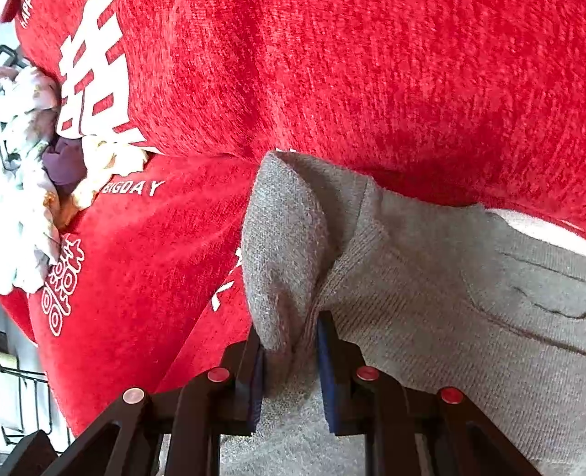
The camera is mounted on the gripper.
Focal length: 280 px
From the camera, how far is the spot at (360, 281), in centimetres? 13.7
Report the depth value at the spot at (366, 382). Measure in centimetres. 7.4
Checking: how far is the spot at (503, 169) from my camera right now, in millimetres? 123
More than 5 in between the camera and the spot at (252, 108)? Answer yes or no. yes
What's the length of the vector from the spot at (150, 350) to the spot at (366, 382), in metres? 0.256
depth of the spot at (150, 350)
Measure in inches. 9.8
